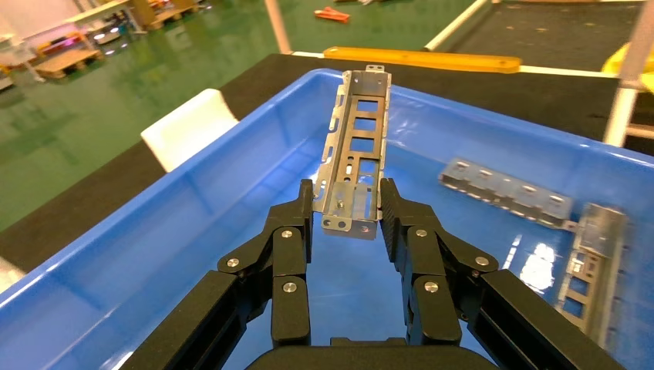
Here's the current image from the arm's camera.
[request] What's the camera depth reading for the surface at (x=112, y=316)?
[reply] 11.0 inches
[request] Q: distance between the blue bin seen at (x=193, y=209) and the surface at (x=281, y=139)?
[reply] 4.8 inches
[request] How far from the camera would you say the blue bin seen at (x=193, y=209) is?
[reply] 12.3 inches
[request] Determine whether the surface at (x=281, y=139) or the surface at (x=561, y=291) is closer to the camera.
[reply] The surface at (x=561, y=291)
[request] Estimate the camera's range to the surface at (x=160, y=146).
[reply] 15.4 inches
[request] What depth would a depth sensor at the camera report for the surface at (x=590, y=294)?
[reply] 9.8 inches
